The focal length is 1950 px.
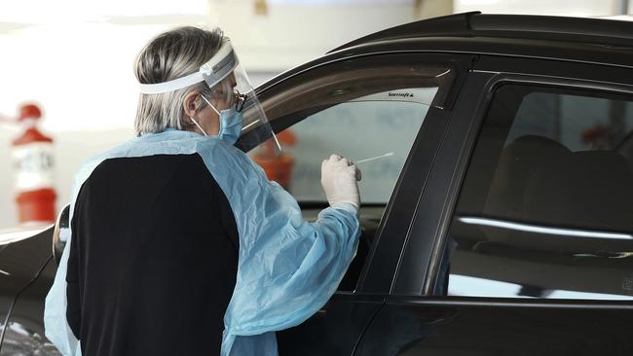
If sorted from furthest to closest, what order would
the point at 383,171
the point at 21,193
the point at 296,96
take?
the point at 21,193
the point at 383,171
the point at 296,96

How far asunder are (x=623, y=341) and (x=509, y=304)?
391 millimetres

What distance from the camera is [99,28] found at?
14797mm

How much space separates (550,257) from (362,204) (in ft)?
10.2

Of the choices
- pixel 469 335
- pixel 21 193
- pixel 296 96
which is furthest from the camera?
pixel 21 193

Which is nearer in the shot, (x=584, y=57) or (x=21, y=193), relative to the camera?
(x=584, y=57)

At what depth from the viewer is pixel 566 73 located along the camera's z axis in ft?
13.9

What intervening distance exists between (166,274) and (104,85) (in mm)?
10756

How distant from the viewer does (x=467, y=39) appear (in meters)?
4.69

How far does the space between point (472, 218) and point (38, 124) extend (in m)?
9.31

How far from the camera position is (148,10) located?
14.8 meters

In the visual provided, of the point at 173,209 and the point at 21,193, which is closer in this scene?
the point at 173,209

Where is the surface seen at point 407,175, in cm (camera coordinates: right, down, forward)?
(21, -1, 450)

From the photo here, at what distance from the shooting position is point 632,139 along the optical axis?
14.2ft

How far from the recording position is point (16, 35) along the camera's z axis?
48.7 ft

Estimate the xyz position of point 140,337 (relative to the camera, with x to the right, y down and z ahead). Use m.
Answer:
(-0.37, 0.34, 4.11)

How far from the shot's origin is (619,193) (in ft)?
13.9

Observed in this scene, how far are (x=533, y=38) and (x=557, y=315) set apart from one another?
0.82 meters

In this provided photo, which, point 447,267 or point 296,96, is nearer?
point 447,267

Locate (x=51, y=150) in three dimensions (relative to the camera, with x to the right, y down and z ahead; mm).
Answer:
(-1739, -182, 12750)

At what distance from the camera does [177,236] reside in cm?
406

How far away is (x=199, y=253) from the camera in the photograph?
4.07 metres

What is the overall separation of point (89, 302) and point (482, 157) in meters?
0.94
